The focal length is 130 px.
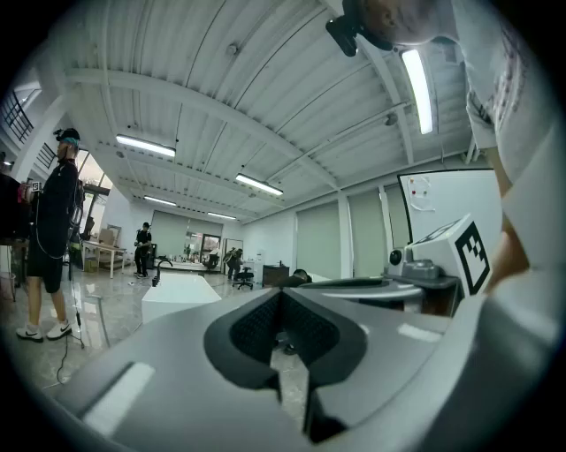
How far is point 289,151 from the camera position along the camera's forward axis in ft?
6.506

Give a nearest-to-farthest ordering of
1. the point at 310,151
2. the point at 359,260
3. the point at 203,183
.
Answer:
the point at 310,151 < the point at 359,260 < the point at 203,183

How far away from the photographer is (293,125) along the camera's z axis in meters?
1.684

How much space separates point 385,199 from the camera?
2335mm

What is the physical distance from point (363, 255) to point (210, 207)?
5.107 metres

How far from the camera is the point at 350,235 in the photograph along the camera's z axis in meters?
2.819

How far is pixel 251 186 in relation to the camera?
3.460 m

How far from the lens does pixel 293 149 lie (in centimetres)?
203.8

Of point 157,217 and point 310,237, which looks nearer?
point 310,237

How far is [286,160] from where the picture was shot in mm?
2438

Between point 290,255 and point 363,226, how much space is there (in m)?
2.240

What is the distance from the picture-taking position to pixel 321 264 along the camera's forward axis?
10.968 feet

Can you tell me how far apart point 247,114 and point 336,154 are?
1652mm

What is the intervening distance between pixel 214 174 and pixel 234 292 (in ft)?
10.178

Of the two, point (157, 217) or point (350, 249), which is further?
point (157, 217)

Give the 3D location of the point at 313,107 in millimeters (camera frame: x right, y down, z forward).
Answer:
(412, -1544, 1364)

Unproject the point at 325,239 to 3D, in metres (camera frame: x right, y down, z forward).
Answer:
(1.154, 0.360, 3.371)

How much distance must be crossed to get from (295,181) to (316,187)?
60.5cm

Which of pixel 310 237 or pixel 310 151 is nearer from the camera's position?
pixel 310 151

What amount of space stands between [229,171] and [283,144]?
1.516 metres

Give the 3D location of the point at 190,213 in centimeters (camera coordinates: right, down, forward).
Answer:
(-380.0, -53.5, 492.6)

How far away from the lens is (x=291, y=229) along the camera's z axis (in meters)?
4.196

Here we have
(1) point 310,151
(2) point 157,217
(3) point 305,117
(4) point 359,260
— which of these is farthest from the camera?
(2) point 157,217
